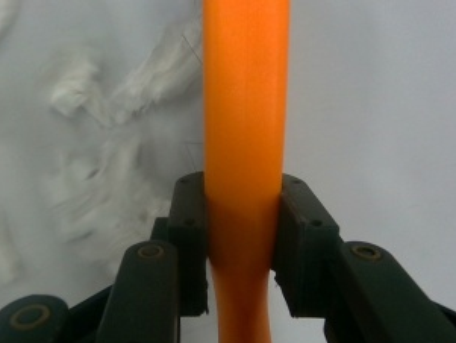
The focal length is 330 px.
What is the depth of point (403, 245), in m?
0.17
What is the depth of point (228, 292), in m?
0.10
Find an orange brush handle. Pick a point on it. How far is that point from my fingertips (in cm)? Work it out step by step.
Where the fingertips would meet: pixel (234, 201), depth ≈ 11.2 cm
Orange brush handle: pixel (246, 25), depth ≈ 7.8 cm
Forward = object depth − fingertip depth = 7.8 − 11.2 = -3.4 cm
Right of the fingertips ≈ 0.0 cm
Down from the fingertips ≈ -4.4 cm
Distance = √(forward² + right² + down²) = √((-3.4)² + 0.0² + (-4.4)²) = 5.6 cm
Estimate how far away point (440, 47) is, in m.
0.16
